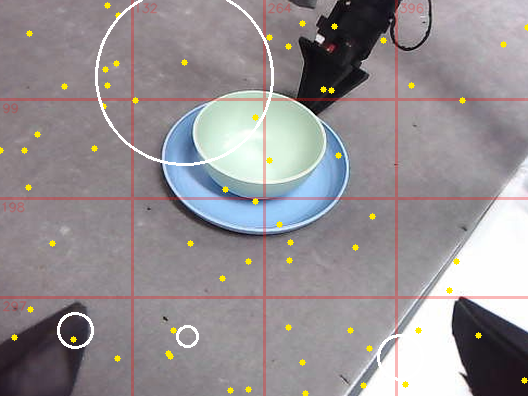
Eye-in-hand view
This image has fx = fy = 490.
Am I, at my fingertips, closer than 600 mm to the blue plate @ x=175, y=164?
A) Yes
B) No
A
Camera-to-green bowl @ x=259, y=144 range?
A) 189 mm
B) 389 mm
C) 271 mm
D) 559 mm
D
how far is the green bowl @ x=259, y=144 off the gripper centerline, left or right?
left 16 mm
